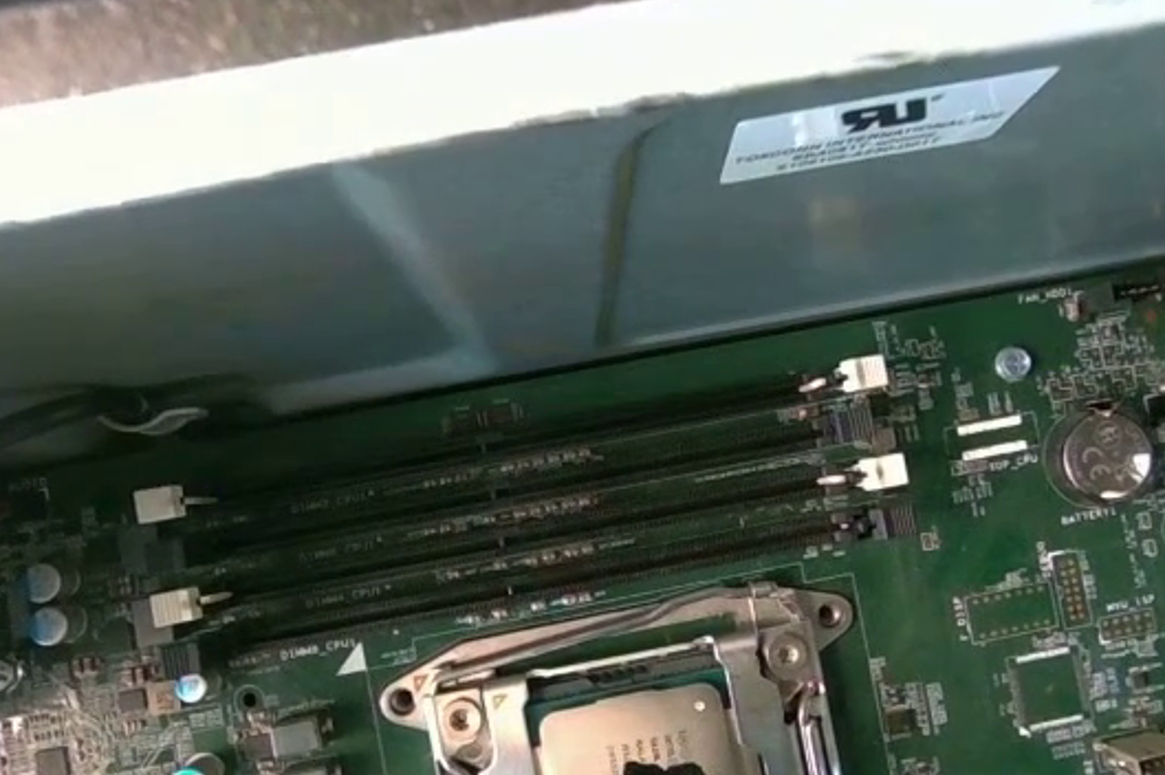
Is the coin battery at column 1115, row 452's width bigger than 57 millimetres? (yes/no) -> No
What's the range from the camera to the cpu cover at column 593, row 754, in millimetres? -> I'd estimate 179 millimetres.
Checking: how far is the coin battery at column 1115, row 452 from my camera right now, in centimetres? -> The depth is 18.9 centimetres.
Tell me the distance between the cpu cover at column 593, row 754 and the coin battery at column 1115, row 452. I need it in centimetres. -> roughly 13.0 centimetres
